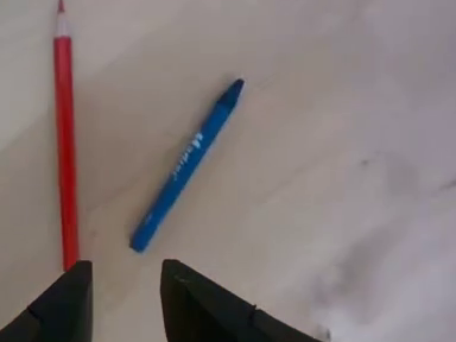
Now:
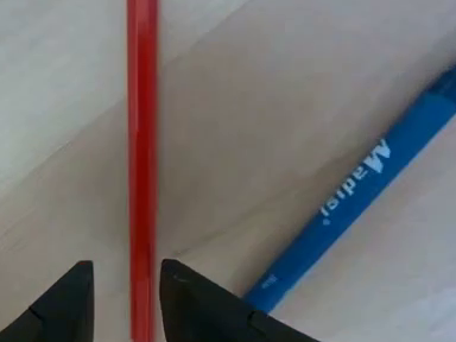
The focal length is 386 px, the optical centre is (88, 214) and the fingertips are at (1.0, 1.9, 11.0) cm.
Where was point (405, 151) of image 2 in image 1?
[210, 135]
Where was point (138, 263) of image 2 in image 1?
[68, 217]
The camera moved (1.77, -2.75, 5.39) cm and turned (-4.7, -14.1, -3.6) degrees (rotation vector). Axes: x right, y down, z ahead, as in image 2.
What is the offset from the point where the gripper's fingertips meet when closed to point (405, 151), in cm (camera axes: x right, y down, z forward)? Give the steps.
Match in image 1: (210, 135)
Lens distortion: small
Corrected for the turn = (210, 135) rotated by (4.7, 14.1, 3.6) degrees = (337, 102)
Shift in x = 337 - 405 = -68 px
Pixels from centre = 337 - 88 = 249 px
Depth = (focal length × move right - pixels from centre × move ahead) / shift = (386 × 1.77 - 249 × 5.39) / (-68) = (683.22 - 1342.11) / (-68) = -658.89 / (-68) = 9.7 cm
Right of the camera = (x - centre x) × depth / focal length = (405 - 88) × 9.7 / 386 = 8.0 cm
Down from the camera = (y - centre y) × depth / focal length = (151 - 214) × 9.7 / 386 = -1.6 cm
Offset = (right, down, depth) - fingertips = (8.0, -1.6, 9.7) - (1.0, 1.9, 11.0) = (7.0, -3.5, -1.3) cm
Would closing now pinch that exact spot? no
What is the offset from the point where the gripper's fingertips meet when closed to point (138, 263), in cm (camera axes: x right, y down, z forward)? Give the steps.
Match in image 1: (68, 217)
Lens distortion: small
Corrected for the turn = (68, 217) rotated by (4.7, 14.1, 3.6) degrees = (165, 187)
Shift in y = 187 - 263 = -76 px
Pixels from centre = 187 - 214 = -27 px
Depth = (focal length × move down - pixels from centre × move ahead) / shift = (386 × (-2.75) - (-27) × 5.39) / (-76) = (-1061.5 - (-145.53)) / (-76) = -915.97 / (-76) = 12.1 cm
Right of the camera = (x - centre x) × depth / focal length = (138 - 88) × 12.1 / 386 = 1.6 cm
Down from the camera = (y - centre y) × depth / focal length = (263 - 214) × 12.1 / 386 = 1.5 cm
Offset = (right, down, depth) - fingertips = (1.6, 1.5, 12.1) - (1.0, 1.9, 11.0) = (0.6, -0.4, 1.1) cm
Would closing now pinch that exact spot? maybe
